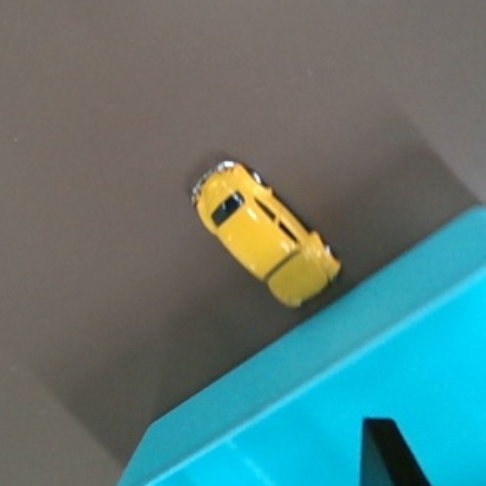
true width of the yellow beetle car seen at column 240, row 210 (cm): 4.7
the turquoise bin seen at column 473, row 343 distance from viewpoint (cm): 44.5
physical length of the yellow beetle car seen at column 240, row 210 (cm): 10.9
